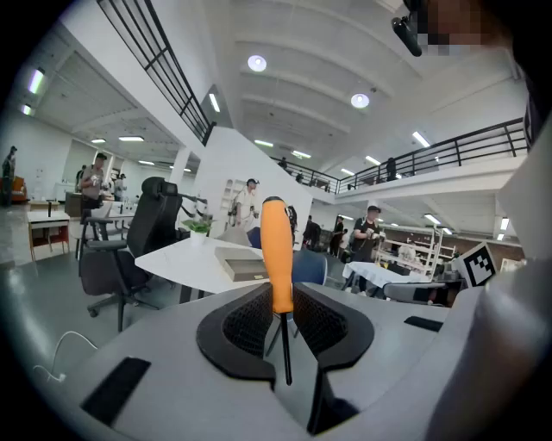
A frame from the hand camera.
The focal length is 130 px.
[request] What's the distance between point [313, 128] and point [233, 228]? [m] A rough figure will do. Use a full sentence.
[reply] Between point [313, 128] and point [233, 228], the distance is 6.3 metres.
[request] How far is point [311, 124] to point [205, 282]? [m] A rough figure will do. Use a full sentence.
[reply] The segment joining point [311, 124] and point [205, 282] has a length of 7.0 metres.
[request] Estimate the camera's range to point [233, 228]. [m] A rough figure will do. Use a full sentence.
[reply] Along the camera's viewing axis, point [233, 228] is 1.7 metres out.
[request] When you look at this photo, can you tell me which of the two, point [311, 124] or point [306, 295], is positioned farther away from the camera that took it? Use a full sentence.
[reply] From the camera's viewpoint, the farther of point [311, 124] and point [306, 295] is point [311, 124].
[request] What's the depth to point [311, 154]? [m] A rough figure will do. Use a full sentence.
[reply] Point [311, 154] has a depth from the camera of 7.3 metres.
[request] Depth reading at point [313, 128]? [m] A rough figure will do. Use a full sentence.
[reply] Point [313, 128] appears at a camera distance of 5.5 metres.
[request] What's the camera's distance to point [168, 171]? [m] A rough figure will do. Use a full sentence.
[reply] The depth of point [168, 171] is 4.4 metres.
